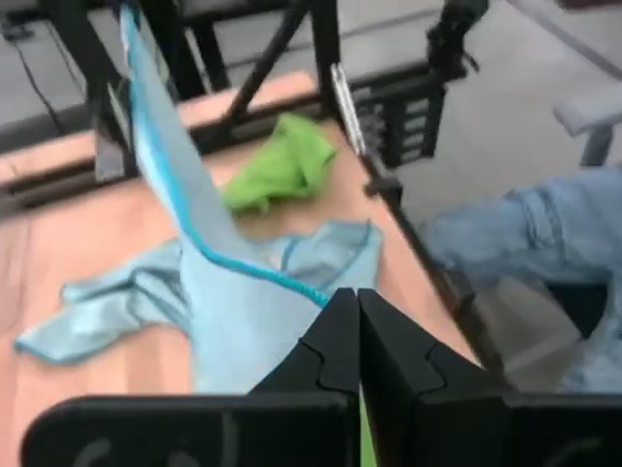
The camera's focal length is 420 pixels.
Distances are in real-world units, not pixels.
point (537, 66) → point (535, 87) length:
201 millimetres.
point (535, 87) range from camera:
2184 millimetres.
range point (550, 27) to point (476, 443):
3123 millimetres.
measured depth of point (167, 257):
595 millimetres.
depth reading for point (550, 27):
2508 millimetres.
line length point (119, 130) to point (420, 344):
716 millimetres.
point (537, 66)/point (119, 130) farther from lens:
Point (537, 66).
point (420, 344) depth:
73 millimetres.
